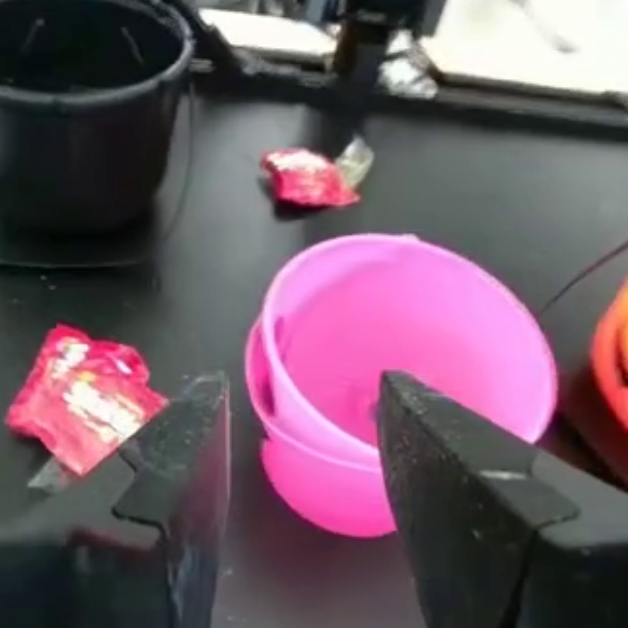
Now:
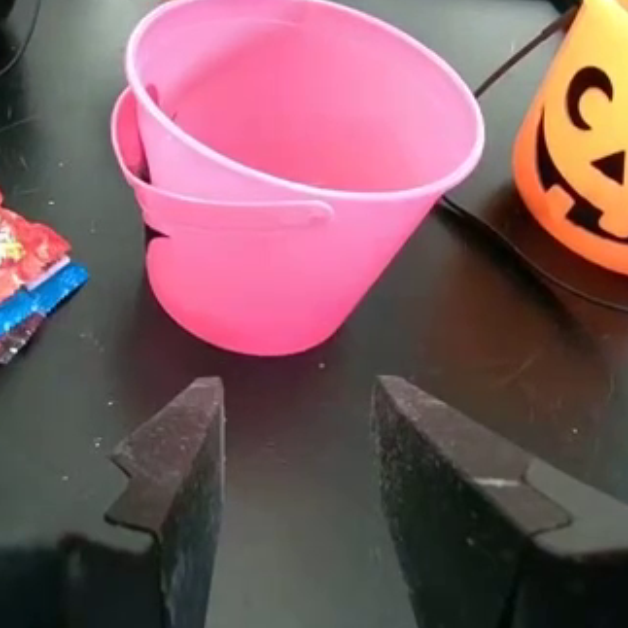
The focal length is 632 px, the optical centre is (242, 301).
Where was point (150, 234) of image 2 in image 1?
[269, 436]
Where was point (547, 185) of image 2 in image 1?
[623, 385]
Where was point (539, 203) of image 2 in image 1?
[615, 397]
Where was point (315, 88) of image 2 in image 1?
[413, 308]
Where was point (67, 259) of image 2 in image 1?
hidden
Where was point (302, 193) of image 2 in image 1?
hidden
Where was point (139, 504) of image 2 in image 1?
on the gripper
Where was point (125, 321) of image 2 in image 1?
[241, 496]
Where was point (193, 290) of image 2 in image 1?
[300, 488]
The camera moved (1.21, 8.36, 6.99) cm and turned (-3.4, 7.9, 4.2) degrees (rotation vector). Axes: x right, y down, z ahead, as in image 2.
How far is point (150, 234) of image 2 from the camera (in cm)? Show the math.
In image 1: (269, 436)
Lens distortion: small
Corrected for the turn = (269, 436) rotated by (3.4, -7.9, -4.2) degrees = (190, 398)
Parallax in y = 398 - 234 = 164 px
Pixels from centre = 398 - 301 = 97 px
Depth = (focal length * move down - pixels from centre * move ahead) / parallax = (632 * 8.36 - 97 * 6.99) / 164 = (5283.52 - 678.03) / 164 = 4605.49 / 164 = 28.1 cm
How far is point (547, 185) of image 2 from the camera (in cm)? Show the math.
In image 1: (623, 385)
Lens distortion: small
Corrected for the turn = (623, 385) rotated by (3.4, -7.9, -4.2) degrees = (515, 320)
Parallax in y = 320 - 185 = 135 px
Pixels from centre = 320 - 301 = 19 px
Depth = (focal length * move down - pixels from centre * move ahead) / parallax = (632 * 8.36 - 19 * 6.99) / 135 = (5283.52 - 132.81) / 135 = 5150.71 / 135 = 38.2 cm
